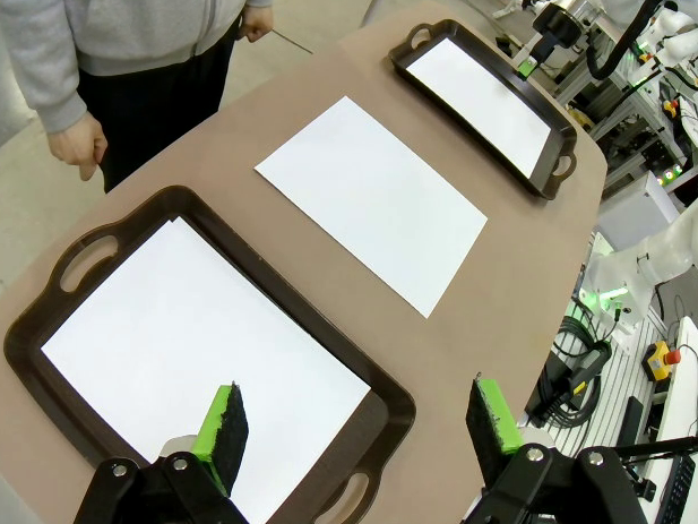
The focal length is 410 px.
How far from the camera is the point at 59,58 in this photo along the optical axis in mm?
371

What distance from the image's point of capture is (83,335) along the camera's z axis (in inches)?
14.18

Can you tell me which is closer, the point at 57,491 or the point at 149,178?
the point at 57,491

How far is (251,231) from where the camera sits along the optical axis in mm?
476

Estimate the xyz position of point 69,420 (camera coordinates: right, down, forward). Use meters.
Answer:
(-0.282, 0.159, 0.322)

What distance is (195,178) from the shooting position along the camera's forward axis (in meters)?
0.47

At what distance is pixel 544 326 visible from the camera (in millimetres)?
583

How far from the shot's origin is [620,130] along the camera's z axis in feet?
6.87

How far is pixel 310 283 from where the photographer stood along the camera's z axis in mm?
478

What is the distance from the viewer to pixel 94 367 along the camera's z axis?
35.4 cm

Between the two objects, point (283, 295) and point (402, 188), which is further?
point (402, 188)

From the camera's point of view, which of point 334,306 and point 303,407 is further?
point 334,306

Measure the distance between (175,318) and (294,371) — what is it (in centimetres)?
14.0

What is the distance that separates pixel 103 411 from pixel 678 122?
104.71 inches

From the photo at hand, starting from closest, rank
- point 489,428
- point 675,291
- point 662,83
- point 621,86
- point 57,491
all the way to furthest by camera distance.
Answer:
1. point 489,428
2. point 57,491
3. point 621,86
4. point 662,83
5. point 675,291

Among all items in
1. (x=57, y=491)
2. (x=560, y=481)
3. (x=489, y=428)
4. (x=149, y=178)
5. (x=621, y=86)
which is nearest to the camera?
(x=560, y=481)

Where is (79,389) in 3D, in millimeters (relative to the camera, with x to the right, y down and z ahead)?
(-275, 130, 340)

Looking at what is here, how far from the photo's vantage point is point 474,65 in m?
0.77

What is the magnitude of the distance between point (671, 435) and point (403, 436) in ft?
2.84

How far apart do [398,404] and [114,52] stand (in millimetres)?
583

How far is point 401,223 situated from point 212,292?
0.879 ft

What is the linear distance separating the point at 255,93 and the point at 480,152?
387 mm

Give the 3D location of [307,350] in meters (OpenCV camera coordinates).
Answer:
(-0.046, 0.097, 0.442)
